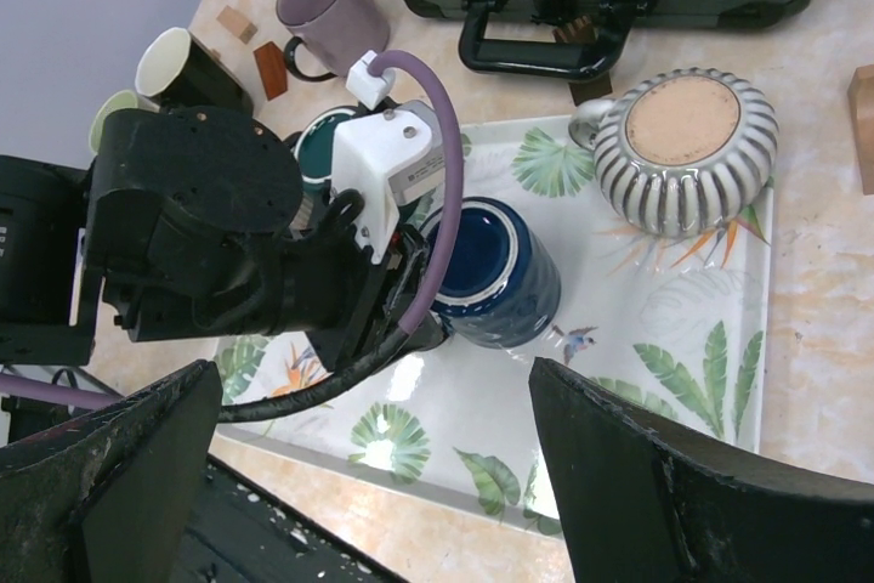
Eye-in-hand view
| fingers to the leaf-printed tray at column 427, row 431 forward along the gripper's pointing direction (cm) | 9.9 |
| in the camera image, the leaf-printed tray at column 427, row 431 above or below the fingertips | below |
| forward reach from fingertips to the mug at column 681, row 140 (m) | 0.180 |
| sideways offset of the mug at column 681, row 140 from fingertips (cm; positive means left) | -17.3 |
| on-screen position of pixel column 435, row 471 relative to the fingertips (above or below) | below |
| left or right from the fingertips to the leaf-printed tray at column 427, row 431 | right |
